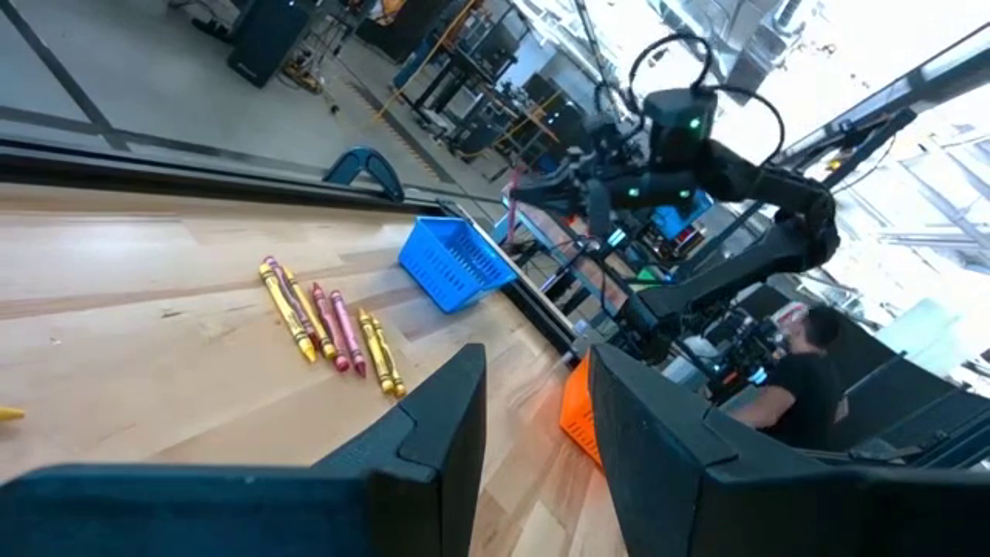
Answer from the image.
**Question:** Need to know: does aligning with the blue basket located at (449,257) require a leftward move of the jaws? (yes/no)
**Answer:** yes

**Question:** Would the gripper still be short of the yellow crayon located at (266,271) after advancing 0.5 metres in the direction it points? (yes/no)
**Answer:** no

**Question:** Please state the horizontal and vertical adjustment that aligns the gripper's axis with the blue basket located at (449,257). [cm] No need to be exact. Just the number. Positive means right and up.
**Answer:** [-7, -11]

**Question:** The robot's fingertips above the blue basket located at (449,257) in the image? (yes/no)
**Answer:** no

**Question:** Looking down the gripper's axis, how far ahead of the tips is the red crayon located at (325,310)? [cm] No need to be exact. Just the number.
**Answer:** 27

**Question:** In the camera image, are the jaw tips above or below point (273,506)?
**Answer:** above

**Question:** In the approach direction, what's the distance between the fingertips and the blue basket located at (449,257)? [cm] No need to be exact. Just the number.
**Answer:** 43

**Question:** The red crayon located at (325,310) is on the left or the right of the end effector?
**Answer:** left

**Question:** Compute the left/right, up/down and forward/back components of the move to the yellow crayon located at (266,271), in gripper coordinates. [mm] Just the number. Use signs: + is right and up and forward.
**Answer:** [-187, -66, 263]

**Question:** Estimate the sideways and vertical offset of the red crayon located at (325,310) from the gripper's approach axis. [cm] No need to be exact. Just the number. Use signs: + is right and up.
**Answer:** [-15, -10]

